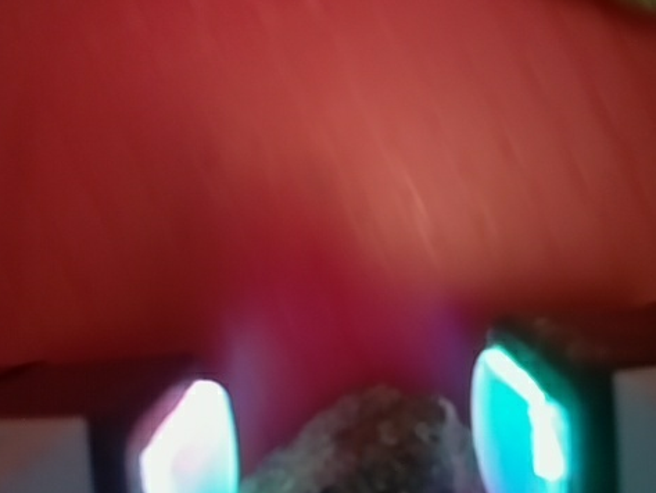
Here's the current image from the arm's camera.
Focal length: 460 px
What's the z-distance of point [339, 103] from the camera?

2.6 inches.

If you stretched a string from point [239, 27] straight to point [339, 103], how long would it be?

0.7 inches.

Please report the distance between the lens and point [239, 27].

2.6 inches.

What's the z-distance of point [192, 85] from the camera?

2.6 inches.

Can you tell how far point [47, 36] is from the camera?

2.6 inches.

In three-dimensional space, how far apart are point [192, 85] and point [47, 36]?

0.9 inches.

